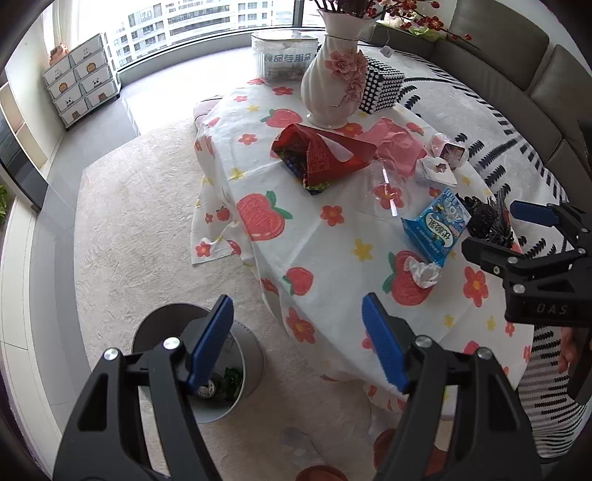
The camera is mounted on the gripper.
From the viewpoint of this photo, the spot at pixel [243, 75] is 1399 millimetres away.
The 3D distance between the spot at pixel [243, 75] and the spot at pixel [212, 59] comes to 738 millimetres.
From the lens, the spot at pixel [419, 367] is about 61 millimetres away.
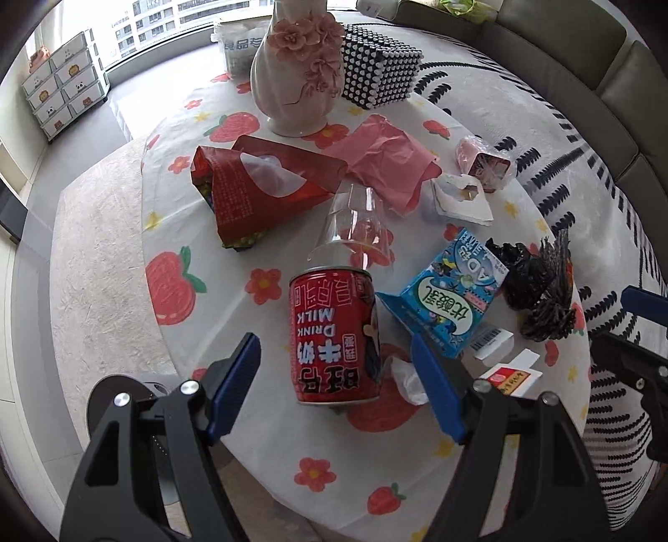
From the viewpoint of this photo, the spot at pixel [281, 459] is 166 millimetres away.
The 3D distance between the spot at pixel [283, 71] and the spot at pixel [167, 167] comes to 196 millimetres.
From the lens, the spot at pixel [162, 102] is about 996 millimetres away.
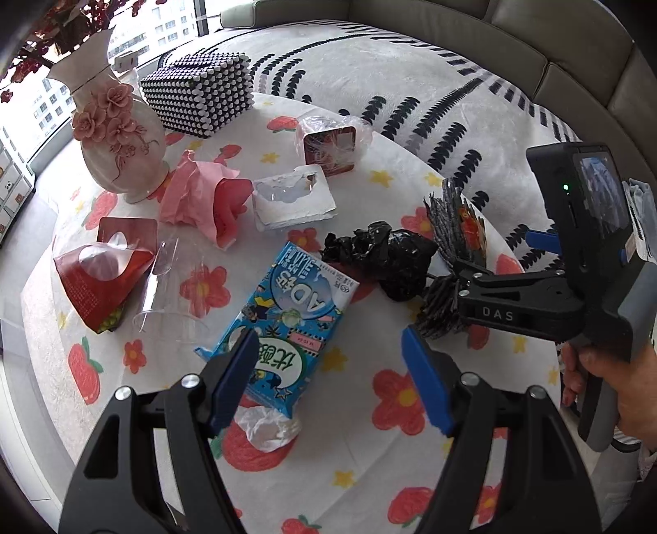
From the viewpoint of this photo, the spot at pixel [372, 95] is 372 millimetres away.
The 3D distance between the spot at pixel [160, 197] and the spot at pixel [274, 254] comes to 189 millimetres.
From the lens, the spot at pixel [228, 394] is about 70 millimetres away.
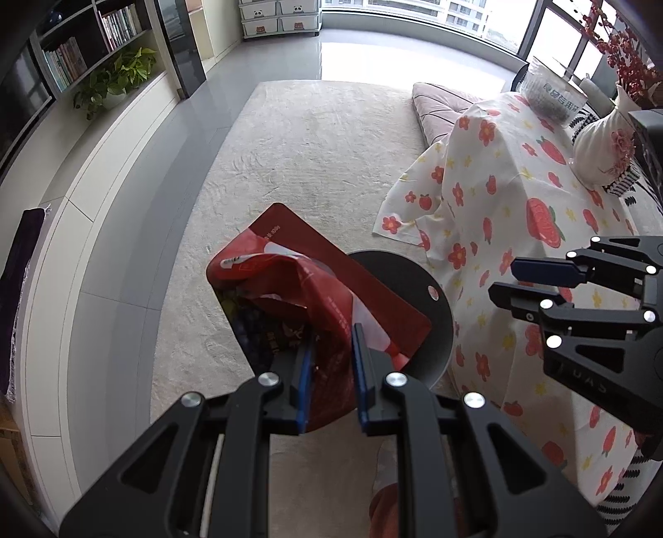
From the viewpoint of this photo, the spot at pixel [497, 336] is 318 millimetres away.
The 3D distance between the spot at pixel [337, 380] and the spot at pixel [152, 154] comes to 1275 millimetres.
From the lens, the spot at pixel [152, 154] is about 870 millimetres away.
